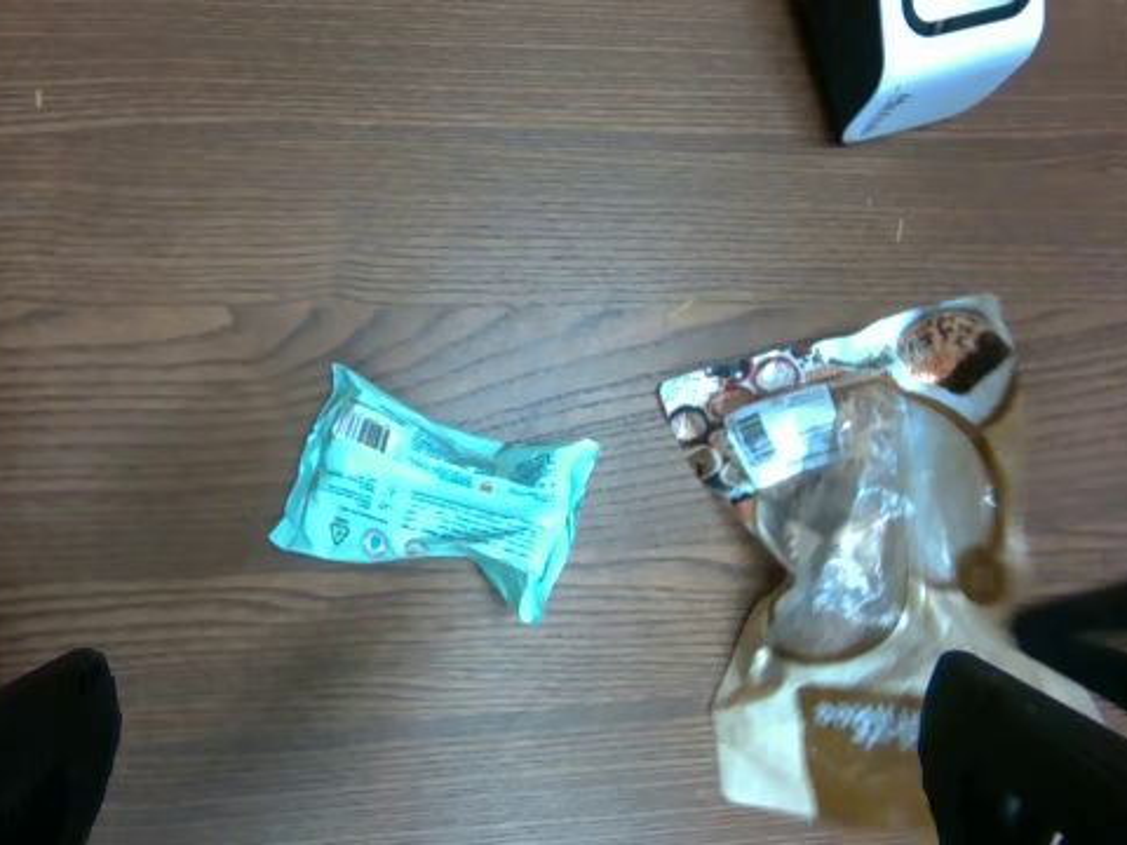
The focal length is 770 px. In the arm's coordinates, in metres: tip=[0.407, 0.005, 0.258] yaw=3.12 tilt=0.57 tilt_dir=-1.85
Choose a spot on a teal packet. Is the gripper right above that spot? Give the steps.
Teal packet: at (414, 491)
Going straight down, the gripper lands at: (417, 555)
Error right in the image ≈ -0.002 m
Error up in the image ≈ 0.027 m
Image right, in the arm's axes = (cos(yaw), sin(yaw)) = (cos(3.12), sin(3.12)) = (-1.000, 0.022)
Image up, in the arm's axes = (-sin(yaw), cos(yaw)) = (-0.022, -1.000)
Move = error right × image right + error up × image up = -0.002 × (-1.000, 0.022) + 0.027 × (-0.022, -1.000) = (0.001, -0.027) m
Goal = tip + move = (0.407, 0.005) + (0.001, -0.027) = (0.408, -0.022) m
Distance to move = √(0.001² + (-0.027)²) = 0.027 m
Lined up (within 0.02 m)? 0.027 ≥ 0.02, so no
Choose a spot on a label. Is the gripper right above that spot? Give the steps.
Label: at (783, 426)
Going straight down, the gripper lands at: (417, 555)
Error right in the image ≈ 0.186 m
Error up in the image ≈ 0.062 m
Image right, in the arm's axes = (cos(yaw), sin(yaw)) = (cos(3.12), sin(3.12)) = (-1.000, 0.022)
Image up, in the arm's axes = (-sin(yaw), cos(yaw)) = (-0.022, -1.000)
Move = error right × image right + error up × image up = 0.186 × (-1.000, 0.022) + 0.062 × (-0.022, -1.000) = (-0.187, -0.058) m
Goal = tip + move = (0.407, 0.005) + (-0.187, -0.058) = (0.220, -0.053) m
Distance to move = √((-0.187)² + (-0.058)²) = 0.196 m
Lined up (within 0.02 m)? 0.196 ≥ 0.02, so no
